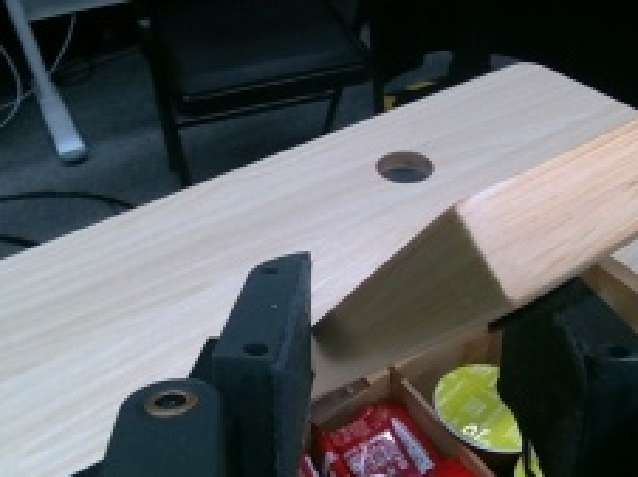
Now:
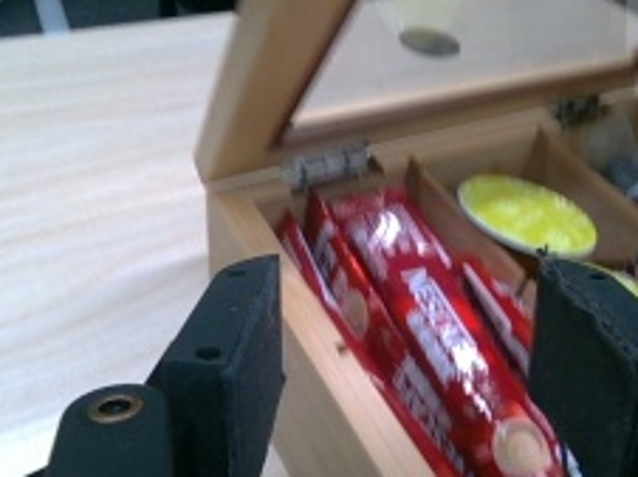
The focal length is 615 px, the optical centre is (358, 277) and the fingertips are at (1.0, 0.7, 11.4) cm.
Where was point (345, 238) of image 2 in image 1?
[345, 465]
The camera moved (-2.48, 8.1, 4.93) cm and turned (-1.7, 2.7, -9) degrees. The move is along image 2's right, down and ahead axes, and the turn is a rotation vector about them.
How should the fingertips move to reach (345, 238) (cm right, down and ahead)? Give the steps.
Same point in image 1: (345, 465)
Lens distortion: small
Without the rotation = (345, 465) rotated by (1.7, -2.7, 9) degrees = (289, 439)
Shift in y = 439 - 238 = 201 px
Pixels from centre = 439 - 277 = 162 px
Depth = (focal length · move down - pixels from centre · move ahead) / shift = (615 · 8.1 - 162 · 4.93) / 201 = (4981.5 - 798.66) / 201 = 4182.84 / 201 = 20.8 cm
Right of the camera = (x - centre x) · depth / focal length = (345 - 358) · 20.8 / 615 = -0.4 cm
Down from the camera = (y - centre y) · depth / focal length = (238 - 277) · 20.8 / 615 = -1.3 cm
From the fingertips = (right, down, depth) - fingertips = (-0.4, -1.3, 20.8) - (1.0, 0.7, 11.4) = (-1.4, -2.0, 9.4) cm
Would the fingertips close on that exact spot? no
